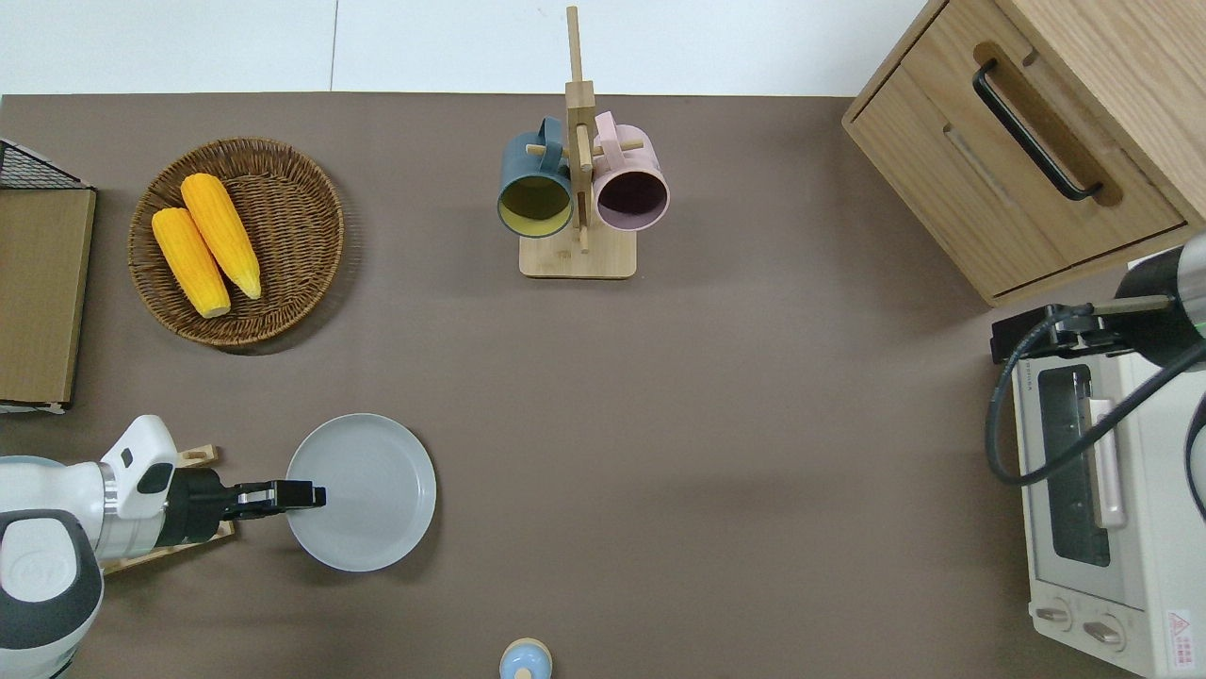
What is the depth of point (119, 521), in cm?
56.5
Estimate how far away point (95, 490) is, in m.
0.558
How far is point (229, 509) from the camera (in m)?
0.649
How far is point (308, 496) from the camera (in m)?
0.733
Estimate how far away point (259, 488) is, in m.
0.693
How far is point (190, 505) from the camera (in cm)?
61.8
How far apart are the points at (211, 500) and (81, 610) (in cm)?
15.1
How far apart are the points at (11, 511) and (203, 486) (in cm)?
14.8
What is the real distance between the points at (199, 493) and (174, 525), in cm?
3.4
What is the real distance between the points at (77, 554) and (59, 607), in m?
0.041
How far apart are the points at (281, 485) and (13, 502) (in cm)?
20.6
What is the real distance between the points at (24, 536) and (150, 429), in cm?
12.3
